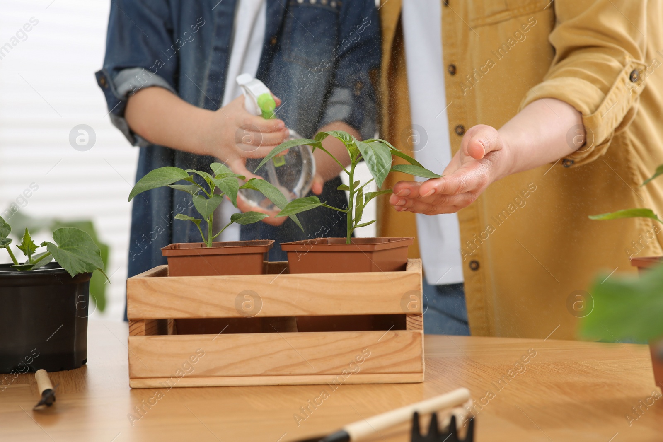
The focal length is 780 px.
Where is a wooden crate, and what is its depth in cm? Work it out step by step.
Pixel: (278, 346)
Edges: (131, 331), (421, 327)
Size in pixels = sqrt((421 - 131)^2 + (331 - 327)^2) = 290 px
True size ≈ 23.6 cm
Depth = focal length * true size / size in pixels = 780 * 23.6 / 290 = 63.5 cm
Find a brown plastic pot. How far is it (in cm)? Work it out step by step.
Pixel: (347, 254)
Edges: (288, 256), (407, 253)
Size in pixels = sqrt((407 - 288)^2 + (256 - 253)^2) = 119 px
True size ≈ 10.0 cm
Depth = focal length * true size / size in pixels = 780 * 10.0 / 119 = 65.5 cm
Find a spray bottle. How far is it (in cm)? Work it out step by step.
Pixel: (281, 166)
Edges: (250, 75), (291, 199)
Size in pixels = sqrt((291 - 250)^2 + (199 - 75)^2) = 131 px
True size ≈ 15.5 cm
Depth = focal length * true size / size in pixels = 780 * 15.5 / 131 = 92.3 cm
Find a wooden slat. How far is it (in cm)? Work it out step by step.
Pixel: (278, 381)
Edges: (129, 383), (423, 377)
Size in pixels = sqrt((423 - 129)^2 + (383 - 377)^2) = 294 px
True size ≈ 23.9 cm
Depth = focal length * true size / size in pixels = 780 * 23.9 / 294 = 63.4 cm
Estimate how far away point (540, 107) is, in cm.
82.3
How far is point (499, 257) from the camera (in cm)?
98.6
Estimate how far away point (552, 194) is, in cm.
95.6
